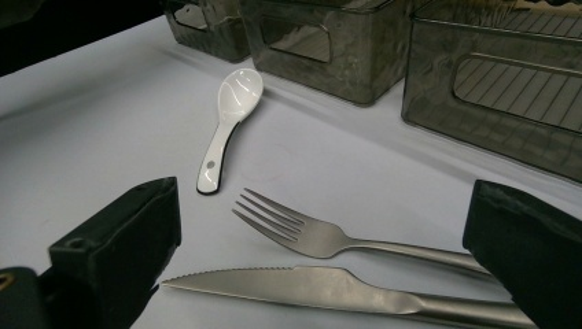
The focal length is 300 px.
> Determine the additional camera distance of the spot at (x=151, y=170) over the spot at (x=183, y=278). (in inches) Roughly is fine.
3
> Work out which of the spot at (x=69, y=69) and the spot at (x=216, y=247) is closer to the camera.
spot at (x=216, y=247)
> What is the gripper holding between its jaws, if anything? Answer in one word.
Nothing
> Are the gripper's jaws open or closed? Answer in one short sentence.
The gripper's jaws are open.
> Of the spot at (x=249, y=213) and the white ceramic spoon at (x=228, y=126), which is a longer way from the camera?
white ceramic spoon at (x=228, y=126)
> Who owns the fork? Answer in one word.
Unknown
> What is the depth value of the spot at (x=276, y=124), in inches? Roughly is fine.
10
